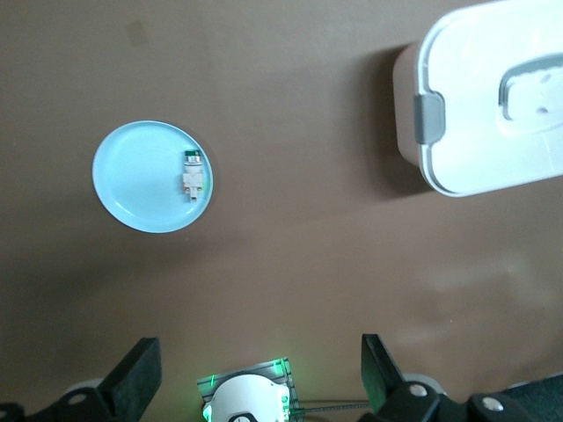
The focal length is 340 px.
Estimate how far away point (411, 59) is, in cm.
45.7
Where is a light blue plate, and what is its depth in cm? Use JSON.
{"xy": [137, 169], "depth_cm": 55.3}
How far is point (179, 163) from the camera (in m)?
0.560
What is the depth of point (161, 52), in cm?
50.5
